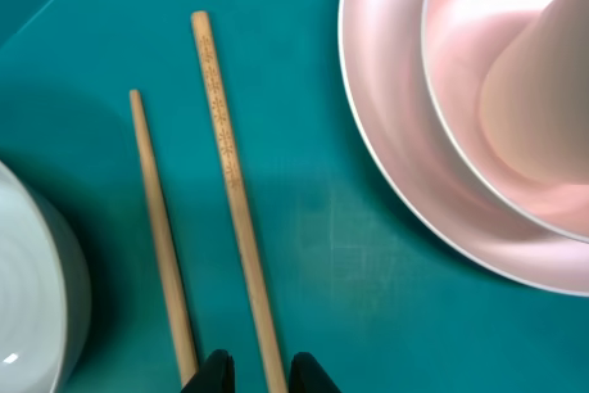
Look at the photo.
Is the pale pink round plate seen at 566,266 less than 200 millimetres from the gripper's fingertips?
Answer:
Yes.
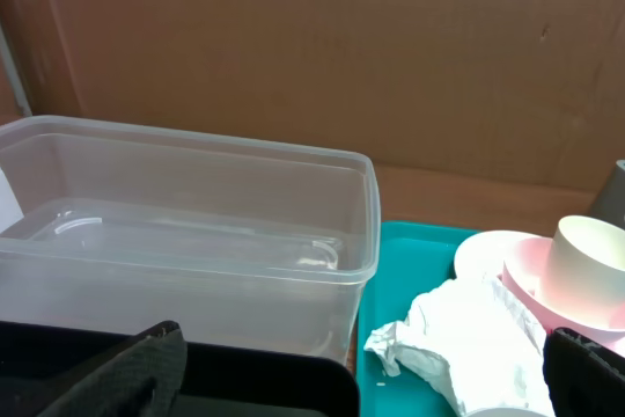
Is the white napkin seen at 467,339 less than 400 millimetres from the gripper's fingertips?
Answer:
Yes.
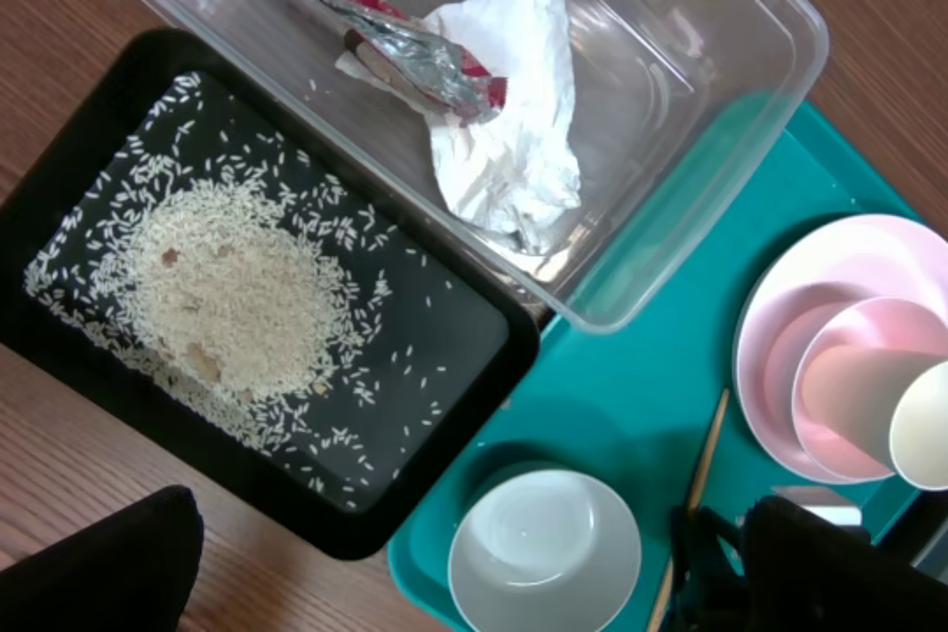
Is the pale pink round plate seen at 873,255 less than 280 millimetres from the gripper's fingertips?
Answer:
No.
